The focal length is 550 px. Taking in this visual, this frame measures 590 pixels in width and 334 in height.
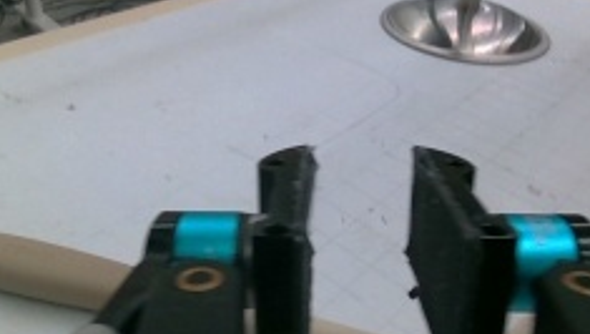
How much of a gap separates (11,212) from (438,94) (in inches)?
10.98

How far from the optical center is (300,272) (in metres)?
0.073

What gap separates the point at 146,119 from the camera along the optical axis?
337 mm

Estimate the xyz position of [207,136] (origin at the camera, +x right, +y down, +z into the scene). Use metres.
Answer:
(-0.052, -0.018, 0.324)

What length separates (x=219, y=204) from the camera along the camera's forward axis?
10.77 inches

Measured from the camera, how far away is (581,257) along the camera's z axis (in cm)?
7.6

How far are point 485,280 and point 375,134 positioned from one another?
26.5cm

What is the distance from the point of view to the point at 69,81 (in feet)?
1.226

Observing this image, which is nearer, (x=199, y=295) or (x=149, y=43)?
(x=199, y=295)

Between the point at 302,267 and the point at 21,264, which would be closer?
the point at 302,267

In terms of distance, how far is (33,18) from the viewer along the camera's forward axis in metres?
1.814

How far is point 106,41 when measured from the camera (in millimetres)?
434

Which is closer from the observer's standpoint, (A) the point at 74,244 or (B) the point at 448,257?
(B) the point at 448,257

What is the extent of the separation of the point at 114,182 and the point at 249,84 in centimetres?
13.5

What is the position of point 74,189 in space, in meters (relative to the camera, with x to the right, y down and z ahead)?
(-0.112, 0.011, 0.278)

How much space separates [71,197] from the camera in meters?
0.272

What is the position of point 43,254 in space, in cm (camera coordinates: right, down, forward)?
(-10.0, 3.5, 21.7)

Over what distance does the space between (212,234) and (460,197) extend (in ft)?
0.133

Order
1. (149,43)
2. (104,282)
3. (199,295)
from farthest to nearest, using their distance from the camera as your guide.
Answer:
(149,43)
(104,282)
(199,295)

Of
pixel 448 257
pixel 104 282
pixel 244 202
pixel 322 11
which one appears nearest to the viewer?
pixel 448 257

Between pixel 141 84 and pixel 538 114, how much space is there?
274mm

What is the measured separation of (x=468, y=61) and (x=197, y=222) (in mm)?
400

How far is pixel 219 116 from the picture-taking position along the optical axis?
0.344m
